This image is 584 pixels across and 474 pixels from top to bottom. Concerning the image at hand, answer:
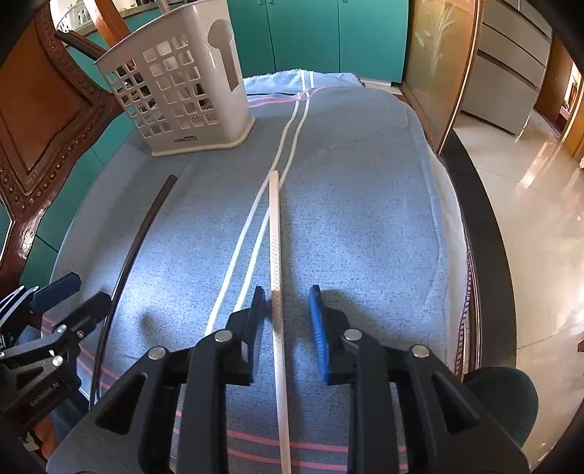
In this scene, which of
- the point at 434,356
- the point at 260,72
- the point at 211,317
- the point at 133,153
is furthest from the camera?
the point at 260,72

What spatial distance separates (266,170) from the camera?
0.18 m

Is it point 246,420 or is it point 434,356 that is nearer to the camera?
point 434,356

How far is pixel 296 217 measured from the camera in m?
0.15

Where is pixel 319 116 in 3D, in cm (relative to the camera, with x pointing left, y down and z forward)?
(-3.0, -12.2, 20.4)

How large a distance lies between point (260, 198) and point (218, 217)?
3.5 cm

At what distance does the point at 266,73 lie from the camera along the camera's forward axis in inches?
47.35

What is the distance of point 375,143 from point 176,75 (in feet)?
0.60

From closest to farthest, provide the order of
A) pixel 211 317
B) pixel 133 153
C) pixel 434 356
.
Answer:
1. pixel 434 356
2. pixel 211 317
3. pixel 133 153

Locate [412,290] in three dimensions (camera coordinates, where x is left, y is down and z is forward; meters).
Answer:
(-0.071, 0.031, 0.113)

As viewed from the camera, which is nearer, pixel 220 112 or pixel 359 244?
pixel 359 244

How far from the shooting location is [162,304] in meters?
0.13

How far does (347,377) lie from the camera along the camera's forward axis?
0.212ft

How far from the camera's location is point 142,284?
14.1 centimetres

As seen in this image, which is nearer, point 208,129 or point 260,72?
point 208,129

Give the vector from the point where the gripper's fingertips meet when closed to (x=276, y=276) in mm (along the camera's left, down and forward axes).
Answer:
(8, -13, 3)

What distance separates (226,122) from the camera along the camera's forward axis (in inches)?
7.39

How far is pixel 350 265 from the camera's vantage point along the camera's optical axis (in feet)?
0.42

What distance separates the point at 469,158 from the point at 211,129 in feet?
3.62

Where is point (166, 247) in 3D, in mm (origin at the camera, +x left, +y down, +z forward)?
(95, 8, 156)

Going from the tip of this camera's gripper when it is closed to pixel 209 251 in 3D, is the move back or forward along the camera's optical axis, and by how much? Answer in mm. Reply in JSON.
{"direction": "forward", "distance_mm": 20}

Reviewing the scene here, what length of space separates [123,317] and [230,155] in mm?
173

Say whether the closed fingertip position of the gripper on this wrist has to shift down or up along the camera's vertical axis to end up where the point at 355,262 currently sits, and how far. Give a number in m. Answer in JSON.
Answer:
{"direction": "up", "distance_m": 0.021}

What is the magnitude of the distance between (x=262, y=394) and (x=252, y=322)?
5.0 cm

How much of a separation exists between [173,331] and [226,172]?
138 mm

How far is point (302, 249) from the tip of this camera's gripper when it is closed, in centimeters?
3.1

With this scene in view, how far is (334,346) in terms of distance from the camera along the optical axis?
75mm
